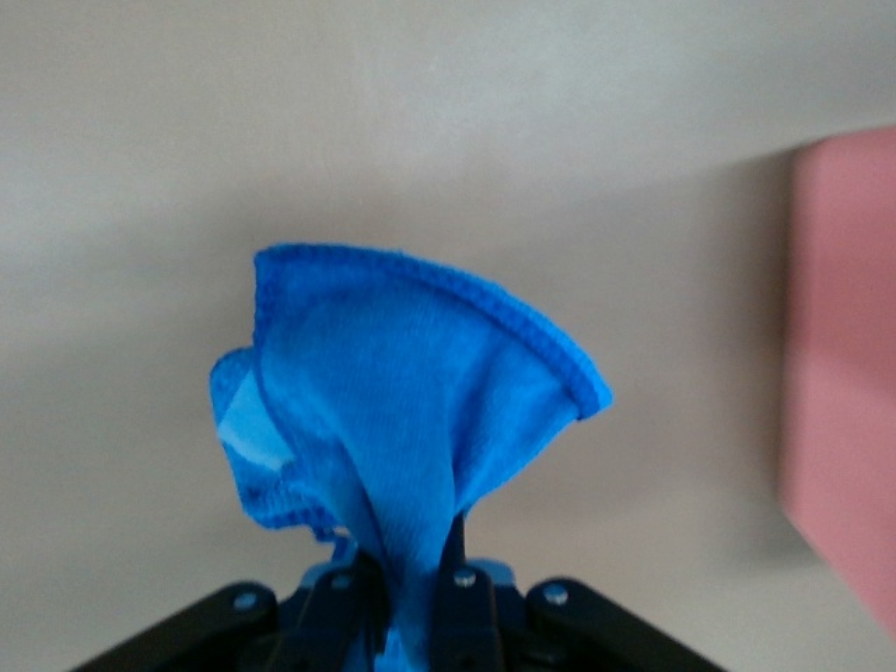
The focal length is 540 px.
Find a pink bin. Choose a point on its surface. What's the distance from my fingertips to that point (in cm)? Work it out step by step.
Where the fingertips would meet: at (415, 535), depth ≈ 16.4 cm
Pink bin: at (840, 391), depth ≈ 24.3 cm
Forward = object depth - fingertip depth = 24.3 - 16.4 = 7.9 cm
Right of the fingertips ≈ 18.7 cm
Down from the fingertips ≈ -3.6 cm
Distance = sqrt(forward^2 + right^2 + down^2) = sqrt(7.9^2 + 18.7^2 + (-3.6)^2) = 20.6 cm
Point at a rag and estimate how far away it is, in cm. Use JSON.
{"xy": [406, 422], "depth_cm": 13.4}
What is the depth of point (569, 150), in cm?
23.9
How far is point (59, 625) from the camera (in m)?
0.31
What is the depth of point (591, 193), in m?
0.25
